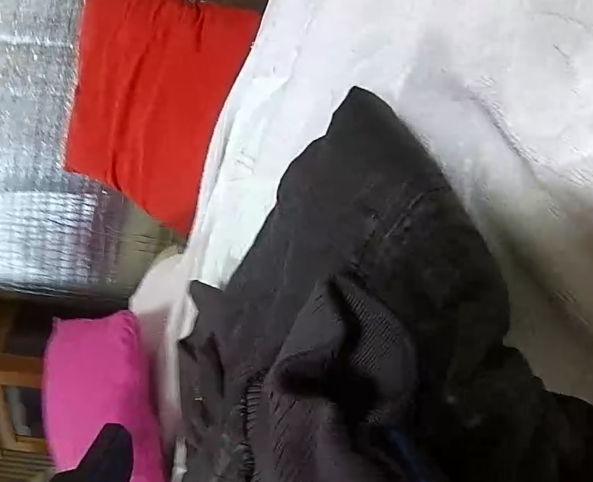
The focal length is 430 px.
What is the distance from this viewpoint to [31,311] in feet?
3.283

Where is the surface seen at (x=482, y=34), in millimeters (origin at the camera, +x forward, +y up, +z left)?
(157, 91, -80)

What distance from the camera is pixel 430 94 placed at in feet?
0.609

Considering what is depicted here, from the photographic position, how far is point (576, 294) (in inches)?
4.32

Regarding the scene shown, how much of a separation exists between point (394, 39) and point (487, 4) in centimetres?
7.0

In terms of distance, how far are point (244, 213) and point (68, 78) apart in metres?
0.612

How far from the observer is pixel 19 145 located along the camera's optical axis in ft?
2.532

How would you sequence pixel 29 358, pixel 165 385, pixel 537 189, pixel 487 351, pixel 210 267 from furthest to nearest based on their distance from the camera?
pixel 29 358 → pixel 165 385 → pixel 210 267 → pixel 537 189 → pixel 487 351

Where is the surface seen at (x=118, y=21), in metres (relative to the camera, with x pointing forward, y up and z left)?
(0.632, 0.395, 0.291)

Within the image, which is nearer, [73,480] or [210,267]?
[73,480]

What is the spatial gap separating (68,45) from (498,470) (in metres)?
0.902

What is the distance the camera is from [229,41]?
1.912ft

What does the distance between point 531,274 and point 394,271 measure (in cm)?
4.7

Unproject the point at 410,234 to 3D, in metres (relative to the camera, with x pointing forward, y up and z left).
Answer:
(0.136, 0.003, -0.037)

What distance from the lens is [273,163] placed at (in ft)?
1.148

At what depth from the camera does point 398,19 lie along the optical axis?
21.6 centimetres

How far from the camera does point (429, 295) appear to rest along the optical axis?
0.123m

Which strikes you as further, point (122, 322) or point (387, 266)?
point (122, 322)

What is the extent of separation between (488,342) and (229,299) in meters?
0.246

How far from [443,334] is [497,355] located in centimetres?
1.7

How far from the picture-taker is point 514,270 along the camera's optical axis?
13.4 centimetres

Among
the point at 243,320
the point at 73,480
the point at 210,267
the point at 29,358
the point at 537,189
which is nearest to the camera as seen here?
the point at 73,480

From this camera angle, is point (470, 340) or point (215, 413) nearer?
point (470, 340)
